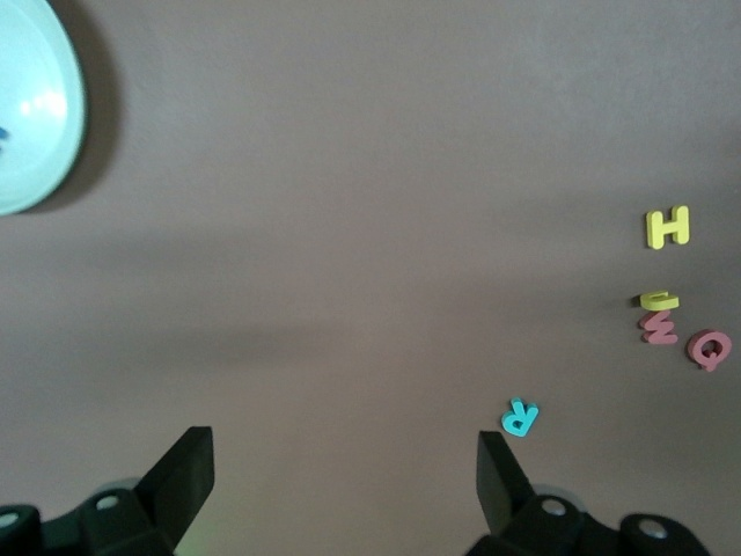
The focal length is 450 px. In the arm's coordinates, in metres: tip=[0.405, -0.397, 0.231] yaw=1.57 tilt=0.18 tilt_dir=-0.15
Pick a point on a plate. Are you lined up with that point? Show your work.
Plate: pixel (42, 92)
Spot straight below the gripper: (369, 282)
Gap right in the image ≈ -0.250 m
Gap up in the image ≈ 0.160 m
Image right, in the arm's axes = (cos(yaw), sin(yaw)) = (cos(1.57), sin(1.57)) = (0.001, 1.000)
Image up, in the arm's axes = (-sin(yaw), cos(yaw)) = (-1.000, 0.001)
Move = gap right * image right + gap up * image up = -0.250 * (0.001, 1.000) + 0.160 * (-1.000, 0.001) = (-0.160, -0.250) m
Target = tip + move = (0.405, -0.397) + (-0.160, -0.250) = (0.245, -0.647) m
Distance to move = sqrt((-0.160)^2 + (-0.250)^2) = 0.297 m
Lined up (within 0.02 m)? 0.297 >= 0.02, so no
